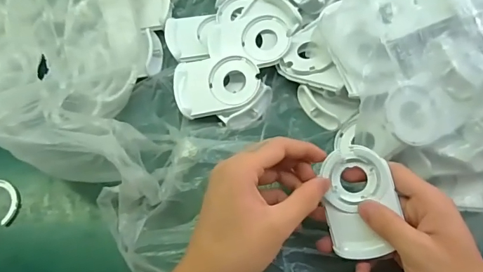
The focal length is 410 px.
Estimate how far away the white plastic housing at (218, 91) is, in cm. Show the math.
Endpoints: (173, 93), (262, 81)
Actual span ≈ 8.9 cm
Span in pixels = √((262 - 173)² + (93 - 81)²) = 90 px
Distance = focal length · actual span / span in pixels = 410 · 8.9 / 90 = 40.5 cm
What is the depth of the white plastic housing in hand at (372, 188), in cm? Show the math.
Endpoints: (349, 146), (373, 259)
Actual span ≈ 9.0 cm
Span in pixels = √((373 - 349)² + (259 - 146)²) = 116 px
Distance = focal length · actual span / span in pixels = 410 · 9.0 / 116 = 31.8 cm
